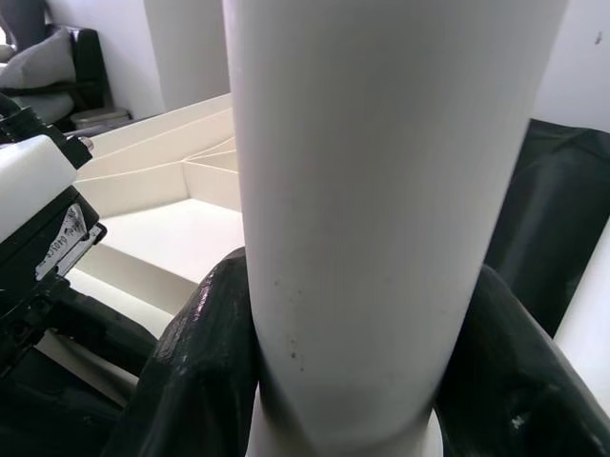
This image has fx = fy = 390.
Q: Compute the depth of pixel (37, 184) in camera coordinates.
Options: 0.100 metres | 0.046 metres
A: 0.100 metres
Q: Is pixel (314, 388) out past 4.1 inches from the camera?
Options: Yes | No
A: No
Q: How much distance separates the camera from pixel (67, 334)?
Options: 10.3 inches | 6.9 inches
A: 6.9 inches
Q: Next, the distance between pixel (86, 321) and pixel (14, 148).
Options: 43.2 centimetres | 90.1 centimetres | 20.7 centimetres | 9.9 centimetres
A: 9.9 centimetres
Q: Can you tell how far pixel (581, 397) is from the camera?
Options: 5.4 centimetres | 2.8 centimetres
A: 5.4 centimetres
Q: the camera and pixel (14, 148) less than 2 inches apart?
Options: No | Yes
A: No
